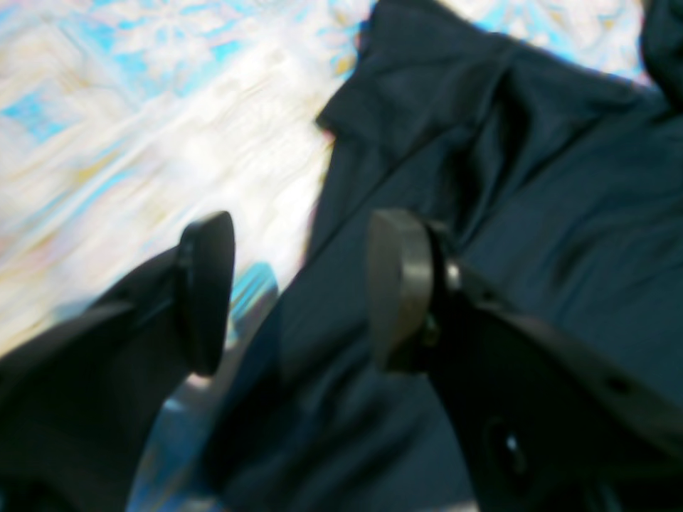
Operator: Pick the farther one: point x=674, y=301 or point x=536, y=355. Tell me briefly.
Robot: Farther: point x=674, y=301
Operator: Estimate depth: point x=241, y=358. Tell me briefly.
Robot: Approximately 20.3 centimeters.
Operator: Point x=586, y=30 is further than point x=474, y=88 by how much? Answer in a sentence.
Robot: It's 4.1 centimeters farther away.
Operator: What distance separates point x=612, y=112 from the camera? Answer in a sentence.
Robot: That's 29.6 centimeters.
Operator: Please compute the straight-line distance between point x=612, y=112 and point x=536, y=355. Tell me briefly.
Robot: About 30.9 centimeters apart.
